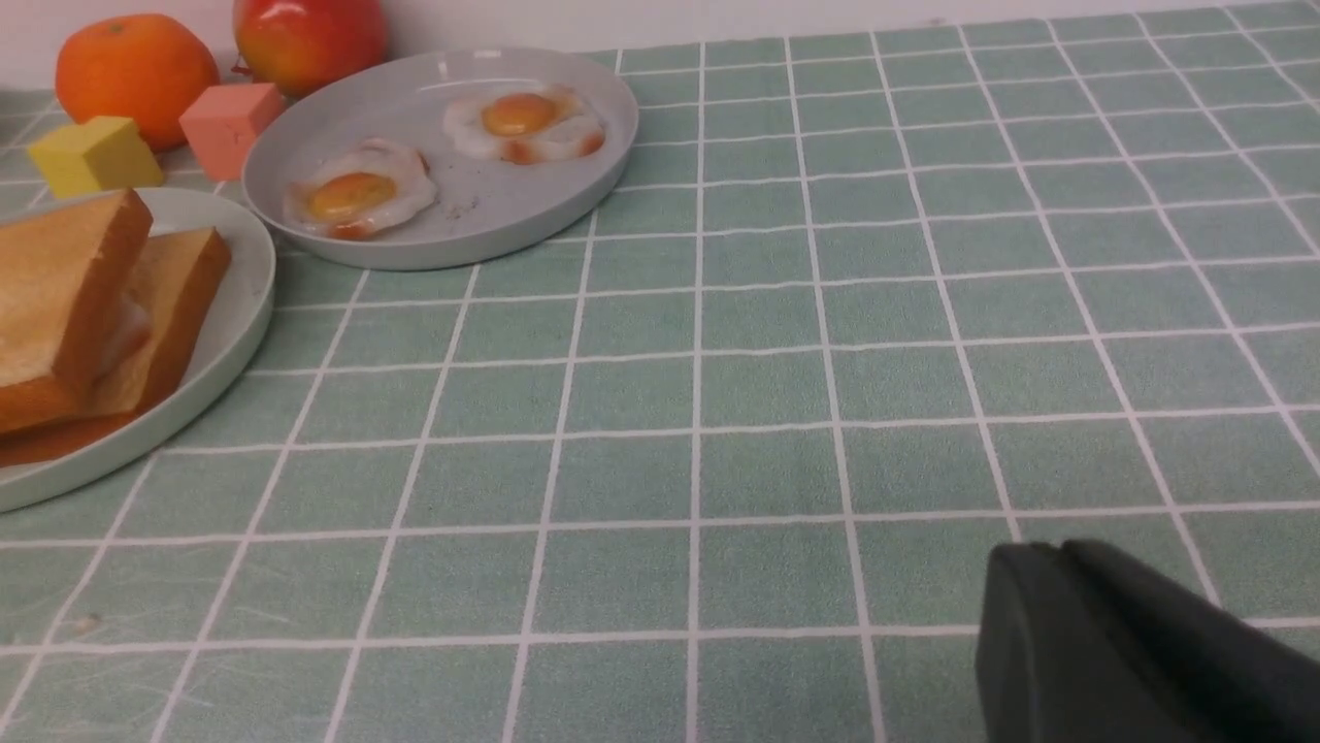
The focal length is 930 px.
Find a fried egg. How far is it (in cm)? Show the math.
Pixel: (524, 122)
Endpoints: (444, 129), (600, 118)
Span in pixels = sqrt((600 - 444)^2 + (129 - 118)^2) = 156 px
Physical span: about 7.9 cm
Depth = focal length * physical span / span in pixels = 930 * 7.9 / 156 = 47.1 cm
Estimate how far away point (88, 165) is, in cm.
43.4
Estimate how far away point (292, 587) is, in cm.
28.5
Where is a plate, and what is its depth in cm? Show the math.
Pixel: (510, 202)
Endpoints: (246, 194), (637, 125)
Span in pixels = sqrt((637 - 246)^2 + (194 - 125)^2) = 397 px
Physical span: about 18.1 cm
Depth = focal length * physical span / span in pixels = 930 * 18.1 / 397 = 42.4 cm
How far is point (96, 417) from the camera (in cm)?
31.7
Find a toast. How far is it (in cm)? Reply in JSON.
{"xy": [180, 269], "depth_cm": 38.1}
